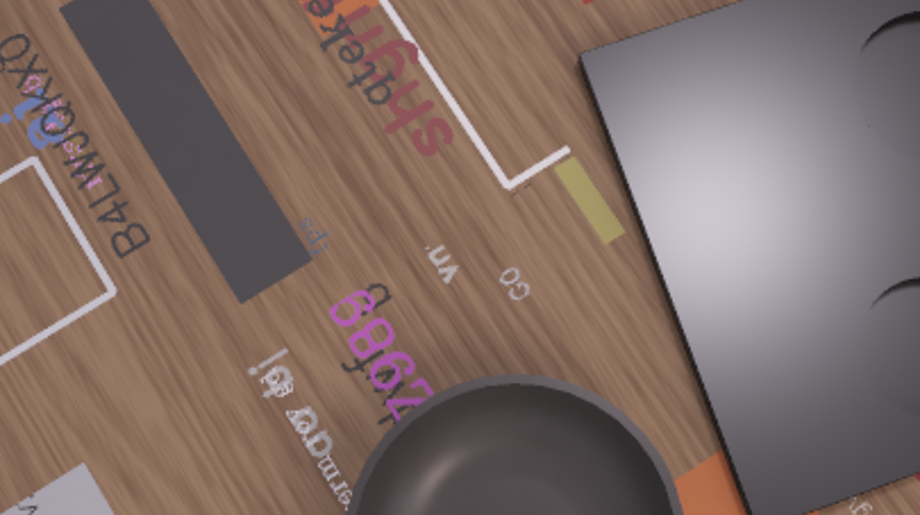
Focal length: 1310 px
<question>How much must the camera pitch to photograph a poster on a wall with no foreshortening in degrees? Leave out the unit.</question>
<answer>77</answer>
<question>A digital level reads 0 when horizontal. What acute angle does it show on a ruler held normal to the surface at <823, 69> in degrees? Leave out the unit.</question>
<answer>90</answer>
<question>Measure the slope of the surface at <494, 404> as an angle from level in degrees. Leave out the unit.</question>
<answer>51</answer>
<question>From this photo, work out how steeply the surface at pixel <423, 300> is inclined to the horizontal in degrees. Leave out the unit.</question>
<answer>0</answer>
